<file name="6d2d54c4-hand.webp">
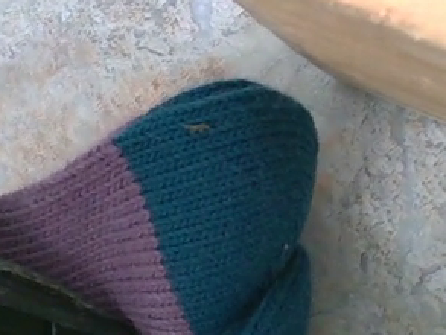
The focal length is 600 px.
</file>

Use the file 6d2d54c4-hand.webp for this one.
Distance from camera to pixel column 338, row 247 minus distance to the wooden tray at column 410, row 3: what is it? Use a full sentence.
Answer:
With the wooden tray at column 410, row 3 set to zero depth, pixel column 338, row 247 sits at 50 mm.
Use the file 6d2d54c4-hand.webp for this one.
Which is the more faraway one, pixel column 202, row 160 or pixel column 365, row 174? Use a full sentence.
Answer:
Ranking pixel column 202, row 160 and pixel column 365, row 174 by depth, the farther comes out as pixel column 365, row 174.
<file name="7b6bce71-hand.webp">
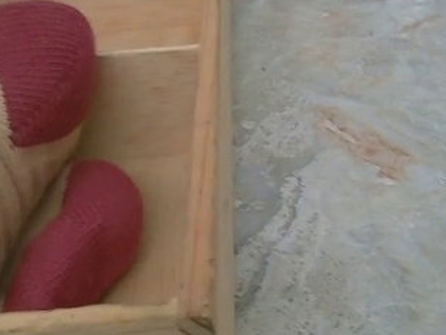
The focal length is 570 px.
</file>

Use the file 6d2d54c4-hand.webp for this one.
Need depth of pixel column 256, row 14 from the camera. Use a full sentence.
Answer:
Judging by eye, pixel column 256, row 14 is 91 mm from the camera.
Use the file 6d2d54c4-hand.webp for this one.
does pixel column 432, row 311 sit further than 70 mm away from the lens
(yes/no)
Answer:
yes
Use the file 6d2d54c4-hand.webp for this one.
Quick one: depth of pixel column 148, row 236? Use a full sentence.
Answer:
The image puts pixel column 148, row 236 at a depth of 88 mm.
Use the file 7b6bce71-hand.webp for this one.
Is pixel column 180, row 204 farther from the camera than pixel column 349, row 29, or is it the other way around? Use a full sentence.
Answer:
As for pixel column 180, row 204 and pixel column 349, row 29, the farther away is pixel column 349, row 29.
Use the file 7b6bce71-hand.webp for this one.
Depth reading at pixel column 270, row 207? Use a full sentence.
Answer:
The camera's distance to pixel column 270, row 207 comes out to 204 mm.
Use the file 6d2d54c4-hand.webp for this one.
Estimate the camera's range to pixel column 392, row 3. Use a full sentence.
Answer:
In camera coordinates, pixel column 392, row 3 has a depth of 63 mm.
